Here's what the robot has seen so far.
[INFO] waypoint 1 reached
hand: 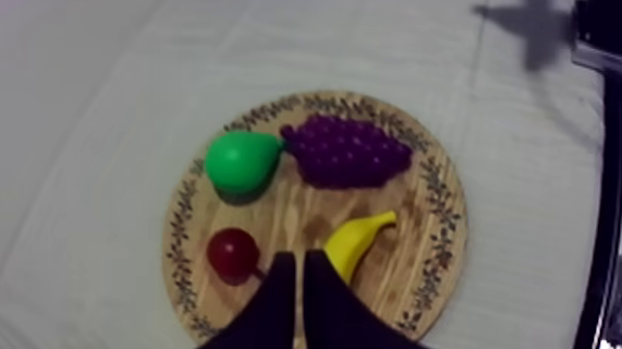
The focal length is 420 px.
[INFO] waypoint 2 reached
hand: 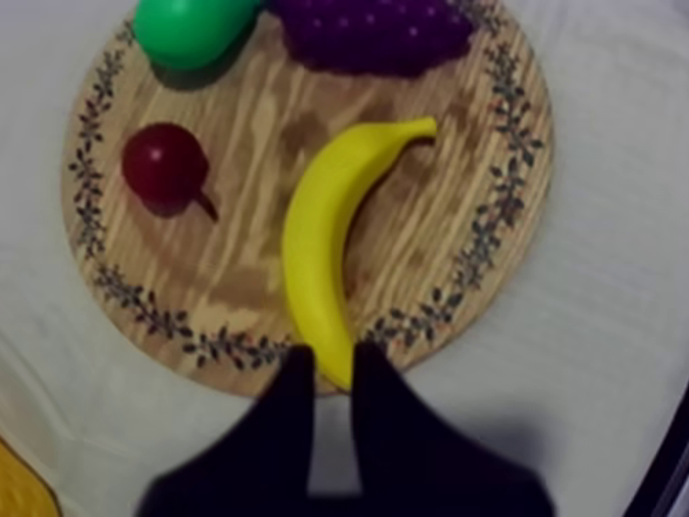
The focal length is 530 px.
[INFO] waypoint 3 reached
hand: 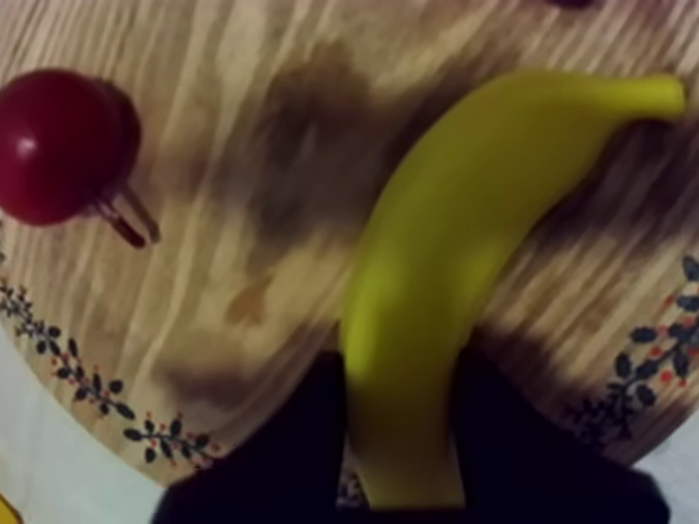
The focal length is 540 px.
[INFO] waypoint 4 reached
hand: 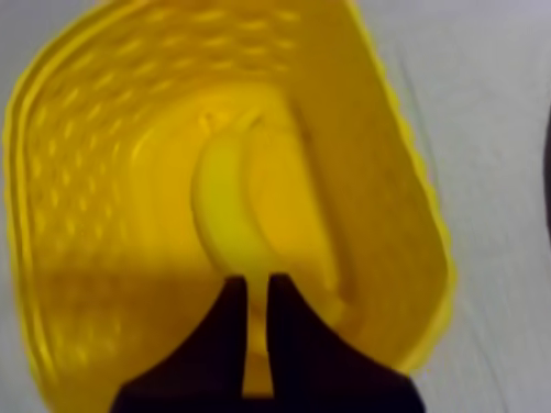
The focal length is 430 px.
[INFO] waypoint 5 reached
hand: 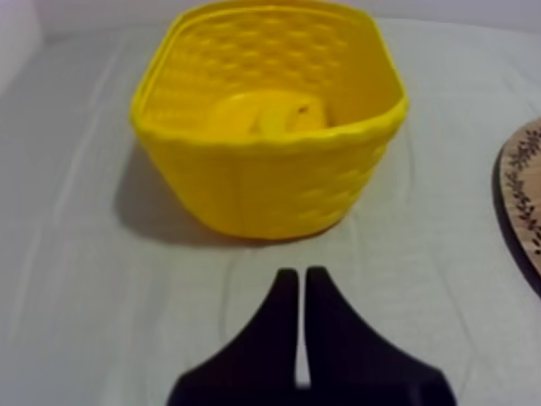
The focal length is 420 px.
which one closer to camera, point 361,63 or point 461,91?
Point 361,63
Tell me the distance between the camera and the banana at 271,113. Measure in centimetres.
43.4cm
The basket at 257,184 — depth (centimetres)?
26.6cm
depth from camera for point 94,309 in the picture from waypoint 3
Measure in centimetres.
19.1cm
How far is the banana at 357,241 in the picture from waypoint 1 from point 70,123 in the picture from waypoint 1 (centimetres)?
50.9cm
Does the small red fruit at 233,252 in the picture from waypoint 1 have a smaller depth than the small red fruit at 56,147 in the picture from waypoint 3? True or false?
False
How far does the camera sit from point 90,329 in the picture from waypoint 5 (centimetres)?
28.9cm
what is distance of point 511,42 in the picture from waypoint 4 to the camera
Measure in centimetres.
28.1cm
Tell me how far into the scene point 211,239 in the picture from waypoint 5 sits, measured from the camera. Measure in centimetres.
34.2cm
